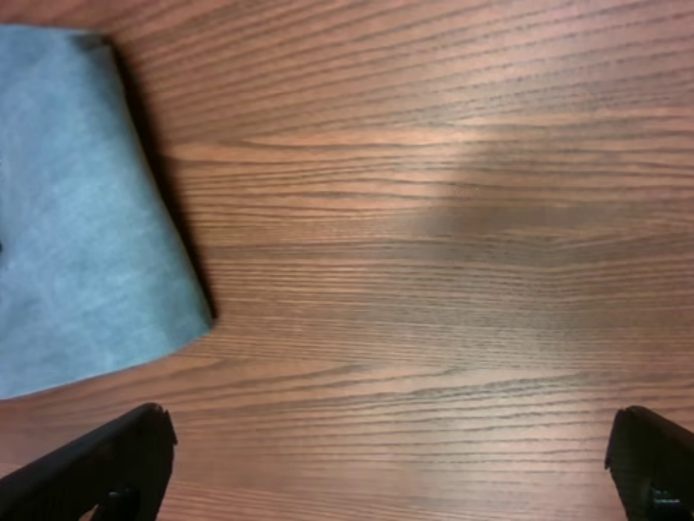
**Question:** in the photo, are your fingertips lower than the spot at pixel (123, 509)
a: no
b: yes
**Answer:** a

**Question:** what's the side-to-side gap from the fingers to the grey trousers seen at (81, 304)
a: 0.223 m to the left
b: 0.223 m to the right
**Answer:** a

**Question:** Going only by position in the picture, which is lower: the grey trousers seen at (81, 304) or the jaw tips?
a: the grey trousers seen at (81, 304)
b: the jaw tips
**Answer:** b

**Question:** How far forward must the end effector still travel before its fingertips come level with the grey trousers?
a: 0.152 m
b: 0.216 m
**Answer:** b

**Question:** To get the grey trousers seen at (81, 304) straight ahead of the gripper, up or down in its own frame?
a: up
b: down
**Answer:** b

